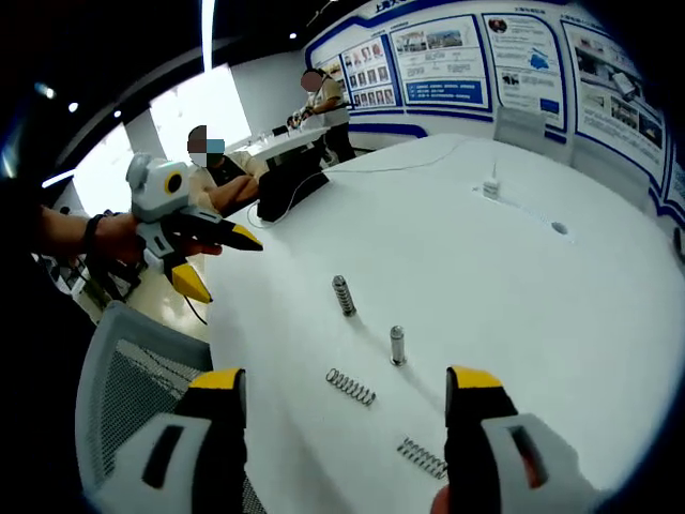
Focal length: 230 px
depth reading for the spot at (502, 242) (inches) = 12
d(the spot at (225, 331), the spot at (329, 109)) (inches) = 90
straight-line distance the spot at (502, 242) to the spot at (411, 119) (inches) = 107
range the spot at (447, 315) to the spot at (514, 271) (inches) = 5
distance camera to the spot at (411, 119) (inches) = 90
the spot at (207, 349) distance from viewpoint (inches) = 11
